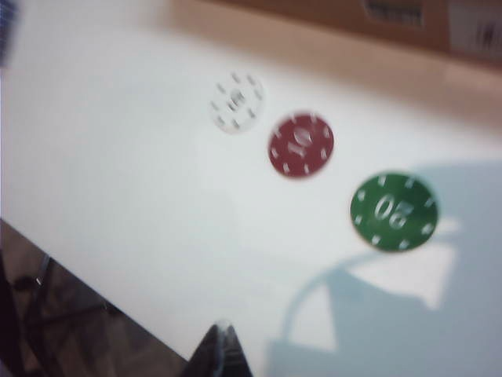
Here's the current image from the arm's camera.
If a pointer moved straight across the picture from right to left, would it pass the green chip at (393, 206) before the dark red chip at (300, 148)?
yes
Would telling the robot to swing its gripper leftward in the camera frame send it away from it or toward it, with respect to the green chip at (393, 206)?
away from it
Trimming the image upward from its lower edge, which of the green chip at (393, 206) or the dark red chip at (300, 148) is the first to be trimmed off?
the green chip
